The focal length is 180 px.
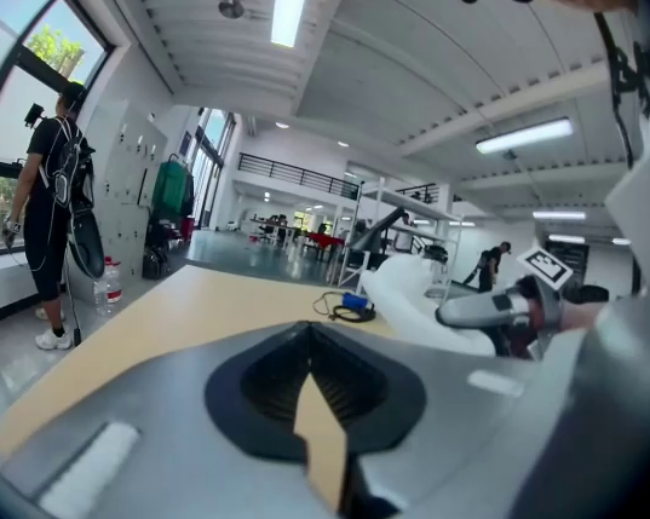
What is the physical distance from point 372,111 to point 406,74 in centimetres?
79.4

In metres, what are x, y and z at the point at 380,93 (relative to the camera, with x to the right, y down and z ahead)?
(0.709, -1.905, 1.588)

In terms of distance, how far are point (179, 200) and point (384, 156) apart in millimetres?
3449

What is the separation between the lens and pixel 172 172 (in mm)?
1970

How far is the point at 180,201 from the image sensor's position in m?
2.23

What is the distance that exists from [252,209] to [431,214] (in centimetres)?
503.2

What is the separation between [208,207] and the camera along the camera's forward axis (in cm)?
477.0

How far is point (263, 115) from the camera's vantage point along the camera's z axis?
202.1 cm

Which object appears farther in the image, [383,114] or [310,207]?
[310,207]

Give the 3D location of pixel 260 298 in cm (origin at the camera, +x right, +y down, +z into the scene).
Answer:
(-26.9, 16.9, 74.5)

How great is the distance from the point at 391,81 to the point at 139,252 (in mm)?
3425

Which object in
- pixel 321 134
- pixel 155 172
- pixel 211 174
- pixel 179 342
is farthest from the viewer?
pixel 211 174

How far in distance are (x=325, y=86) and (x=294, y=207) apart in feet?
14.09

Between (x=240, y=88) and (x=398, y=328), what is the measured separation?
3.10 m

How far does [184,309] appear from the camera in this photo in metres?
0.48

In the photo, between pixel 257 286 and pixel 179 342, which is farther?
pixel 257 286

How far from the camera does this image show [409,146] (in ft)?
8.14

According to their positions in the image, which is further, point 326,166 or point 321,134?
point 326,166

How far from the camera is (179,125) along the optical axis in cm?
195.2

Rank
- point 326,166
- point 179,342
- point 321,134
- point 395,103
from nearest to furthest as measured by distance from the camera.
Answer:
point 179,342
point 395,103
point 321,134
point 326,166

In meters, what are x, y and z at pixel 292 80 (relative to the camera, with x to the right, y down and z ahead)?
(-0.348, -2.123, 1.531)

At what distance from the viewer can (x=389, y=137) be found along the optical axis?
2.51m

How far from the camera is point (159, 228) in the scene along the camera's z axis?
2.12 meters
